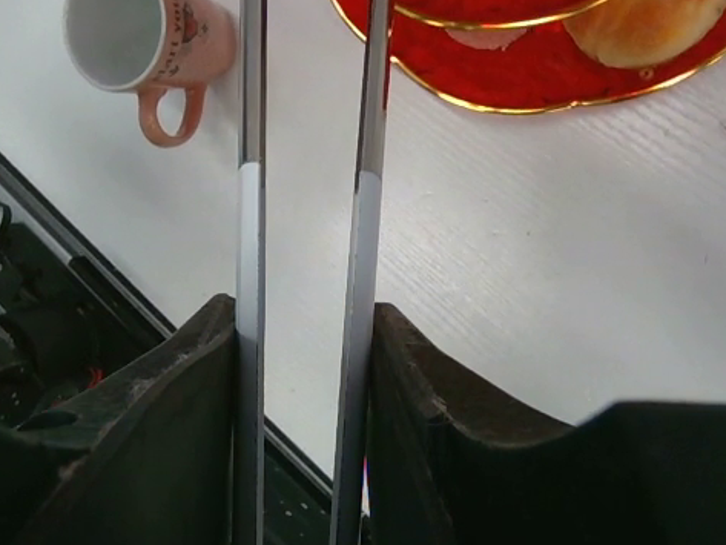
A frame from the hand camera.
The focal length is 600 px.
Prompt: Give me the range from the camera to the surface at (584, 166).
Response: 31.5 cm

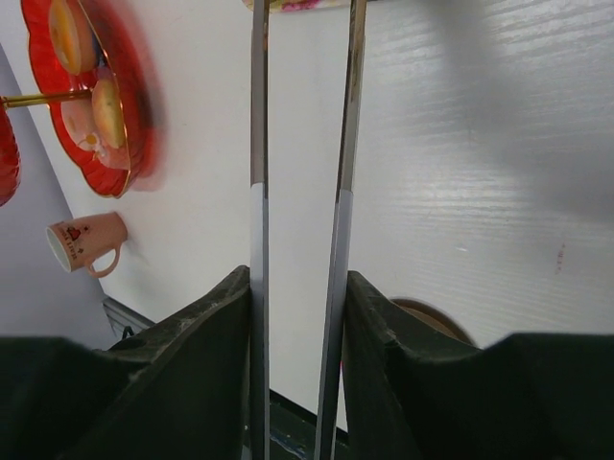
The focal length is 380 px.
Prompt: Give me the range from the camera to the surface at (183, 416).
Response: 6.2 cm

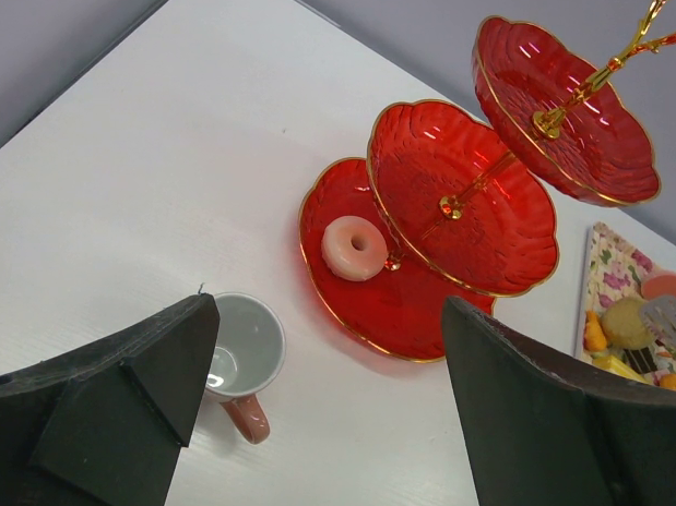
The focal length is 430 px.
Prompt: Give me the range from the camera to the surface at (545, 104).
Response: 29.5 cm

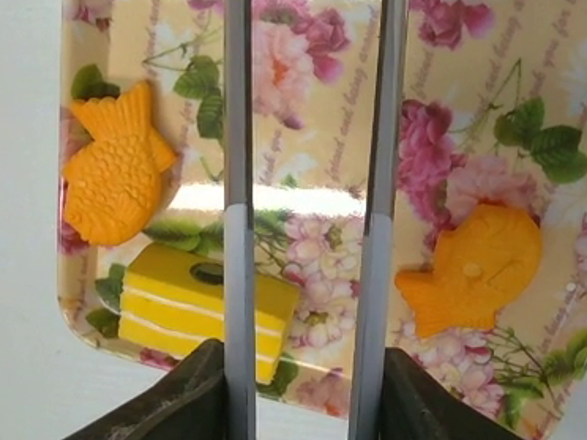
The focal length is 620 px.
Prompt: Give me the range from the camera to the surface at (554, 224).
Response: 22.3 cm

